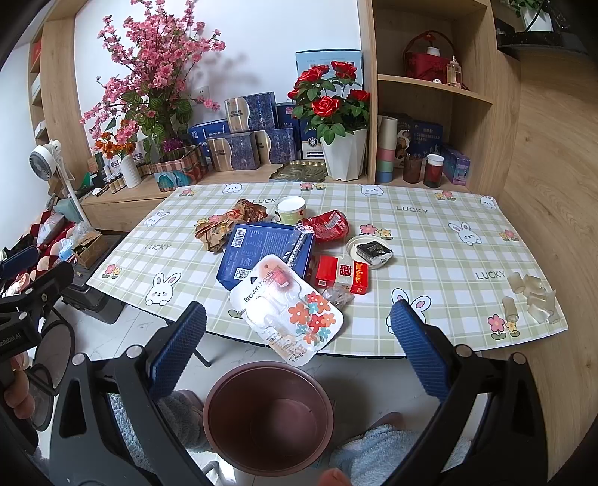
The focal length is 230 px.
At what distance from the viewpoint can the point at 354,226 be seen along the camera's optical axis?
1.756 feet

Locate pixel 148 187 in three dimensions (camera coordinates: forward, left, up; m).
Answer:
(1.027, 0.810, 0.280)

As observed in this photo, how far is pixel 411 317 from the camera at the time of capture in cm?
9.1

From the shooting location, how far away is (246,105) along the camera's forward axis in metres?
0.822

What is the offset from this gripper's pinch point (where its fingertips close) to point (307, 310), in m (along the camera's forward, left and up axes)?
(0.203, -0.011, -0.068)

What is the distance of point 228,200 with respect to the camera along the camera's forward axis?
69.5 cm

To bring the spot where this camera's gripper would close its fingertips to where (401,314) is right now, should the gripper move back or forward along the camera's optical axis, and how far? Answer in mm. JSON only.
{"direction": "back", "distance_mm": 30}

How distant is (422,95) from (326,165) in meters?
0.571

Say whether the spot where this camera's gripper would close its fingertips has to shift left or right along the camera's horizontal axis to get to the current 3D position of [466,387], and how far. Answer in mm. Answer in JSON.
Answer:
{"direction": "right", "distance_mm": 52}

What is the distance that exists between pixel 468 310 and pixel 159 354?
17.46 inches

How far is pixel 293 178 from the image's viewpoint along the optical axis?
847mm

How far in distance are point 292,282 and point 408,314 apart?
0.869 ft

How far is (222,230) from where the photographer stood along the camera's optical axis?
45.8cm

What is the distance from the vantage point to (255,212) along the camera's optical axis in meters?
0.529

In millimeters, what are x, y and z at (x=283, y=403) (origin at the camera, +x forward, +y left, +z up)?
(561, 49, -491)

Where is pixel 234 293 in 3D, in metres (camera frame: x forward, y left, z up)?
(0.361, 0.107, -0.088)

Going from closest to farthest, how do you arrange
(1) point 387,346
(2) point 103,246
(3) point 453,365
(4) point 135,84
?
(3) point 453,365, (1) point 387,346, (4) point 135,84, (2) point 103,246

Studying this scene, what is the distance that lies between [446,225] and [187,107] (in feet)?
4.011

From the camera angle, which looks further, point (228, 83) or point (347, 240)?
point (228, 83)

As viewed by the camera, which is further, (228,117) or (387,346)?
(228,117)

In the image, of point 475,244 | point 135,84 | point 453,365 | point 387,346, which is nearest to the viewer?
point 453,365

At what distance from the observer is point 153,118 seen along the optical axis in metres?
0.884

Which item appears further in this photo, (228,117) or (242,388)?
(228,117)

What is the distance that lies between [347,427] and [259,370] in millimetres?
406

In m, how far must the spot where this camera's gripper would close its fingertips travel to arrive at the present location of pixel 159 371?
0.086

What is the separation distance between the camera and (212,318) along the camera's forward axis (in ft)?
1.192

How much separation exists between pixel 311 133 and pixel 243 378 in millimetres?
931
